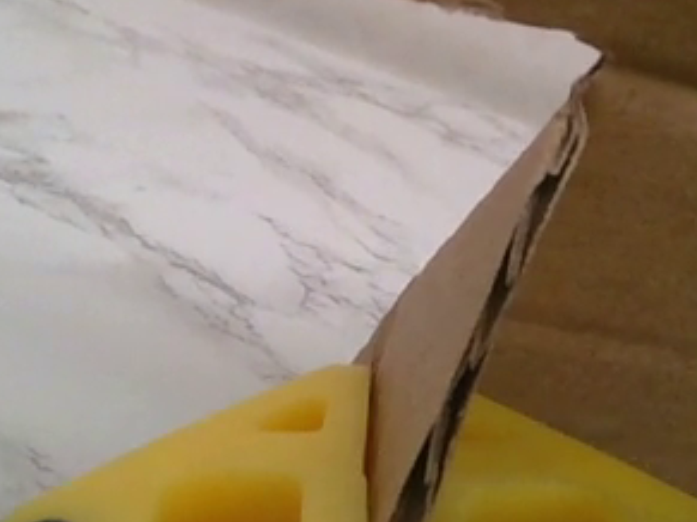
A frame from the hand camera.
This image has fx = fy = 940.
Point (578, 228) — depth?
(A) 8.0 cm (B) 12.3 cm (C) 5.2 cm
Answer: (A) 8.0 cm
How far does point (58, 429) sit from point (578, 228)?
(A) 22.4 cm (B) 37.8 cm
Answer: (A) 22.4 cm
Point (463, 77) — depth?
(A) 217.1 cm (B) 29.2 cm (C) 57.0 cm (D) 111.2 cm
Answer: (C) 57.0 cm
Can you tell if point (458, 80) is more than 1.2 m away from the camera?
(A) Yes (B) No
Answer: (B) No
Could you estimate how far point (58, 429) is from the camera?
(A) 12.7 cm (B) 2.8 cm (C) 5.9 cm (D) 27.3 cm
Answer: (D) 27.3 cm
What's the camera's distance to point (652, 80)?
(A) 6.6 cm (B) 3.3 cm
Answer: (A) 6.6 cm
